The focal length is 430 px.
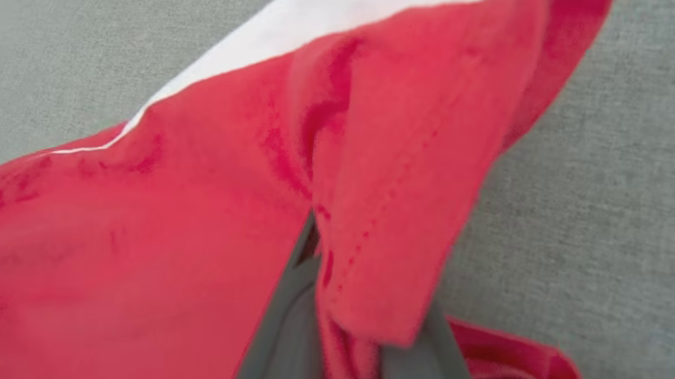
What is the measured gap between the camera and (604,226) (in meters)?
0.124

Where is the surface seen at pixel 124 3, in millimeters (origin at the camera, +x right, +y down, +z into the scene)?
(-148, -130, 293)

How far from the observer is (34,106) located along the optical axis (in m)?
0.307

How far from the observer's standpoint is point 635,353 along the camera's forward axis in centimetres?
11.3

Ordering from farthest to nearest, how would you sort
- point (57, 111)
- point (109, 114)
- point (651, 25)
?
1. point (57, 111)
2. point (109, 114)
3. point (651, 25)

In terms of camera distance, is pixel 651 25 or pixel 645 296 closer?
pixel 645 296

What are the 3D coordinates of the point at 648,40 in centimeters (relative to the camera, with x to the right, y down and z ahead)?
(9.9, -4.8, 13.4)

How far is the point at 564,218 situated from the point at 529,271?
0.75 inches

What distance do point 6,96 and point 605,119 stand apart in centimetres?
41.0

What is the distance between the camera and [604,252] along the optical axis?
0.122 metres

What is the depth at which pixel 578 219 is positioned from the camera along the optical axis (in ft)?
0.418

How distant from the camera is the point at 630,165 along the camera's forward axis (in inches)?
4.94

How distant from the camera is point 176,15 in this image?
25.7 cm

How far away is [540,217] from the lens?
13.2 centimetres

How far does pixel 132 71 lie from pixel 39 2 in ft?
0.692

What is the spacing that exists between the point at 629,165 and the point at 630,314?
0.042 metres

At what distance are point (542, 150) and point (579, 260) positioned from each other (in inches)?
1.40

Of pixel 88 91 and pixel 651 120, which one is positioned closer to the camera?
pixel 651 120

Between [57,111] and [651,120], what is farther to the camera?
[57,111]

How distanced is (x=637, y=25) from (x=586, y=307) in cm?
9.2

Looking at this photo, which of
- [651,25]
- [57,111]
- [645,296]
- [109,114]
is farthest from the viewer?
[57,111]

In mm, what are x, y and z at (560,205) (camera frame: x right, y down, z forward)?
(67, 5, 131)

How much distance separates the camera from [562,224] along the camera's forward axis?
129mm
